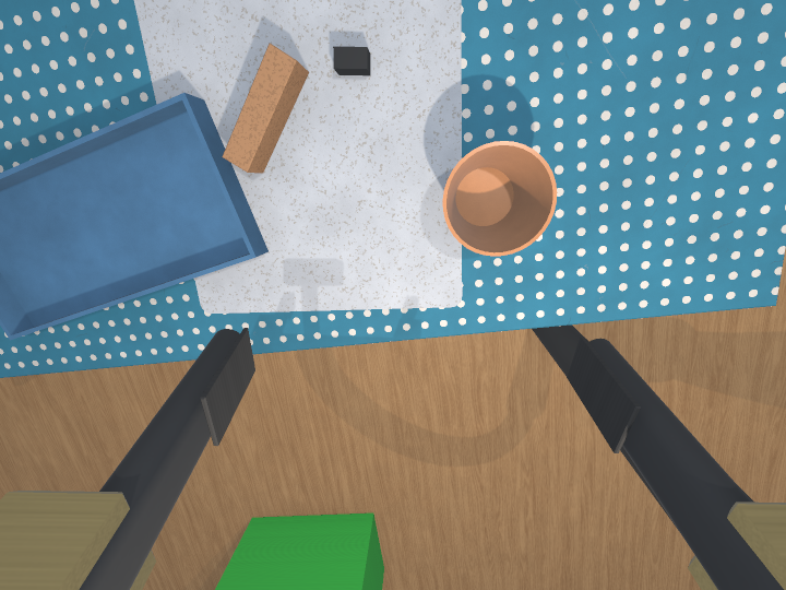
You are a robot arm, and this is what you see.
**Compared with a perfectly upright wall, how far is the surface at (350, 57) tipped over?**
90 degrees.

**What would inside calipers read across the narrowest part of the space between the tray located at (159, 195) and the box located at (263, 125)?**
11 mm.

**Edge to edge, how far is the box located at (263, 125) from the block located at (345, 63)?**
28 mm.

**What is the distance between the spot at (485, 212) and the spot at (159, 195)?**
338 mm.

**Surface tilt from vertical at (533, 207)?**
10 degrees.

